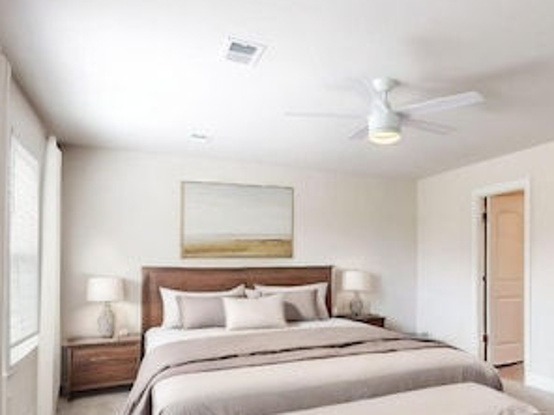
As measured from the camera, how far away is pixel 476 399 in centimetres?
230

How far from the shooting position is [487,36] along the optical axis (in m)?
2.34

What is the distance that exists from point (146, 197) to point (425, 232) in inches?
132

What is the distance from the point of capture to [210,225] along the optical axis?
215 inches

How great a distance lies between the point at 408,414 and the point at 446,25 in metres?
1.90

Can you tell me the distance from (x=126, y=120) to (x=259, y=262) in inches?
81.5

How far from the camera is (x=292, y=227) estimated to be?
5.69 metres

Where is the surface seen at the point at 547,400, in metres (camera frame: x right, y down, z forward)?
(2.41, 1.73, 3.72)

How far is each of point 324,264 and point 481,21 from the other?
3910 mm

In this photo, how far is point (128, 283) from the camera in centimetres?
522

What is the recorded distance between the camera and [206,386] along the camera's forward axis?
2602mm

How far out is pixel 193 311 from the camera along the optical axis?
4.70 meters

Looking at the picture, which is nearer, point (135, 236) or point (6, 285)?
point (6, 285)

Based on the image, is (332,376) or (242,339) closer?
(332,376)

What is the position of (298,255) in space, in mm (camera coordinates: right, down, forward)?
(295, 577, 5693)

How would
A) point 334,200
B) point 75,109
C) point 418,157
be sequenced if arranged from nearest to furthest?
1. point 75,109
2. point 418,157
3. point 334,200

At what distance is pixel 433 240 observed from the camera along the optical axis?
592 centimetres

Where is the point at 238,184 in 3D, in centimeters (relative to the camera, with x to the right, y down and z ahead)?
(-36, -24, 559)

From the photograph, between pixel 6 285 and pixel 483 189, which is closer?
pixel 6 285

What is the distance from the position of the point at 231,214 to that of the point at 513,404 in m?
3.85

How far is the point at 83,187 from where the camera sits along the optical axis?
523cm

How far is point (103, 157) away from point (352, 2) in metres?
3.73

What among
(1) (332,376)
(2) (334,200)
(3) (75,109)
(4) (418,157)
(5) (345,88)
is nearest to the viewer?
(1) (332,376)
